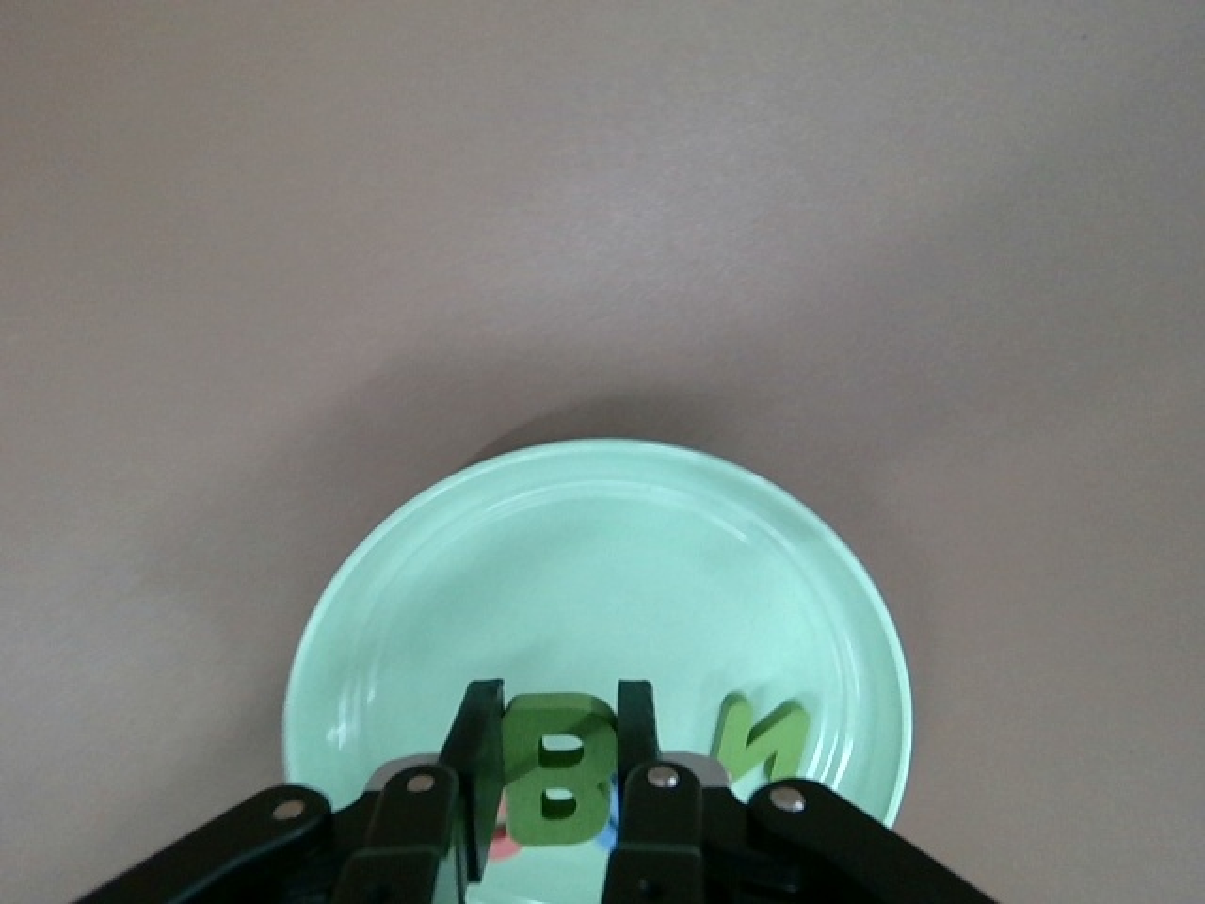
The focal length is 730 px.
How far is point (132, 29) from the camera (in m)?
0.21
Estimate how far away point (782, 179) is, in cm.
22.6
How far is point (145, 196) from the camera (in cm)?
22.0
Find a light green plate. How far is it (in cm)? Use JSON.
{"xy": [584, 564], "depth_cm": 24.1}
